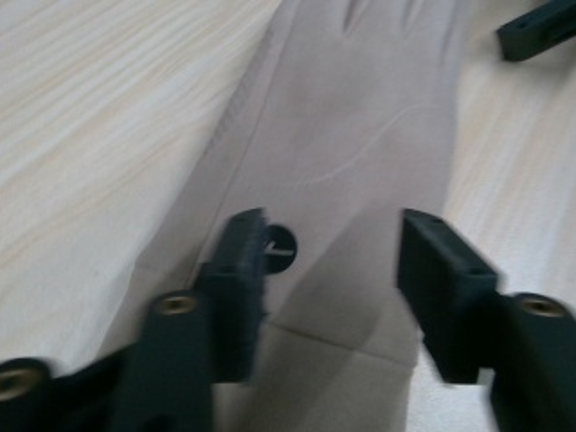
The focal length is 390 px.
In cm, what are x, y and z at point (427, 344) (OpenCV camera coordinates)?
(3.0, 2.8, 8.3)

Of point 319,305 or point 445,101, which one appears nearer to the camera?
point 319,305

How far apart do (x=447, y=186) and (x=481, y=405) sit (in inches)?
3.39

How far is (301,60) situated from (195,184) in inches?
3.24

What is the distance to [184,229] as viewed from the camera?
5.72 inches

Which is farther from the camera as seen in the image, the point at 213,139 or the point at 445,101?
the point at 445,101

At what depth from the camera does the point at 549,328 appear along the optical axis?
0.060 metres

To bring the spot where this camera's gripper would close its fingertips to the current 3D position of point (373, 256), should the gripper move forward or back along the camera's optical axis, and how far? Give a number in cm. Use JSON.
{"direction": "forward", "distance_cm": 3.6}

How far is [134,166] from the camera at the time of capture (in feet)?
0.505

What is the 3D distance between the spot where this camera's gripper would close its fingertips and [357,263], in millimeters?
38

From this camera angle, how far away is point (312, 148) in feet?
0.544

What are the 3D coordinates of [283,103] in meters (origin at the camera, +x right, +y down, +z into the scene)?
(-0.002, -0.051, 0.176)

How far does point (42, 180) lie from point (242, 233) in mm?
99

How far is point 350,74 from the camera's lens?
0.186m

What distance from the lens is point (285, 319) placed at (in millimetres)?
136

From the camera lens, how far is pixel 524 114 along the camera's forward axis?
0.629 ft

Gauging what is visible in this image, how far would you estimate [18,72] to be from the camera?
0.167 meters

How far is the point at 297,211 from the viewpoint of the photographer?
0.501ft

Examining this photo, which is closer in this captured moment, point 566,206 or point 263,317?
point 263,317

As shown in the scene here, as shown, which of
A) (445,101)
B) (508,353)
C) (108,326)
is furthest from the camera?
(445,101)

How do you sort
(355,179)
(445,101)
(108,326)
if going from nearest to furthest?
(108,326) → (355,179) → (445,101)

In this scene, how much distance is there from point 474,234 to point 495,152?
4.7cm

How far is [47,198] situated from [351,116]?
0.127 meters

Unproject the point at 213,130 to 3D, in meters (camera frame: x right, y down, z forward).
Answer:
(-0.031, -0.036, 0.166)

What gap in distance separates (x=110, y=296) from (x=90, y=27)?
0.422 ft

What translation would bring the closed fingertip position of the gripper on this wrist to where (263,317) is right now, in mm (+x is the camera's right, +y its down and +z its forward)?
(-21, 26, 17)

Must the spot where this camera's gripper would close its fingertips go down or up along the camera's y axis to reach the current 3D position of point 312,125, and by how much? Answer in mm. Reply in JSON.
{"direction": "up", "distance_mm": 47}
